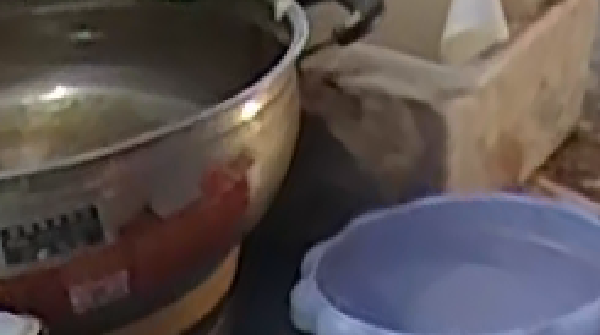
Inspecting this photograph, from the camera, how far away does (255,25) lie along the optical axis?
2.525 ft

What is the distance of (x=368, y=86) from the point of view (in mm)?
803

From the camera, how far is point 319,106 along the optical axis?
32.92 inches

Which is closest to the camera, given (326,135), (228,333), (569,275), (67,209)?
(67,209)

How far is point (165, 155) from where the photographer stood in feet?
1.989

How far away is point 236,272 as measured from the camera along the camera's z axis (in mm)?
773

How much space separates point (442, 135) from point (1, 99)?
10.41 inches

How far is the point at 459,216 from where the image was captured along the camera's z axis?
0.704 m

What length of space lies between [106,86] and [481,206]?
252 mm

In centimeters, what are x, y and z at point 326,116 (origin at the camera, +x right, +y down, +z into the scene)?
(1.6, -3.1, 84.4)

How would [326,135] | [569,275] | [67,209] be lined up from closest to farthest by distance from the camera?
[67,209] → [569,275] → [326,135]

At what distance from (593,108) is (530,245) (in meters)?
0.450

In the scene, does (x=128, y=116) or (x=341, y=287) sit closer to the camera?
(x=341, y=287)

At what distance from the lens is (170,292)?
0.659 meters

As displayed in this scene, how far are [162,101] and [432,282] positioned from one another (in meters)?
0.202

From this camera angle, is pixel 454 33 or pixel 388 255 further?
pixel 454 33

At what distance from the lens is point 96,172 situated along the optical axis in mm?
593

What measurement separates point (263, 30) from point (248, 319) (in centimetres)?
16.5

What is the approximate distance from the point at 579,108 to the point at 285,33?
1.406 feet

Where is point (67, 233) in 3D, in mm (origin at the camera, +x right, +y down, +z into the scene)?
(-102, 29, 593)

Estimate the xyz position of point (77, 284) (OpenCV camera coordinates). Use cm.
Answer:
(-10.1, 5.3, 61.4)

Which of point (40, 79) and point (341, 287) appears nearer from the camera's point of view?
point (341, 287)

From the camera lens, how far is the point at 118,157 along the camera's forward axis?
0.595m
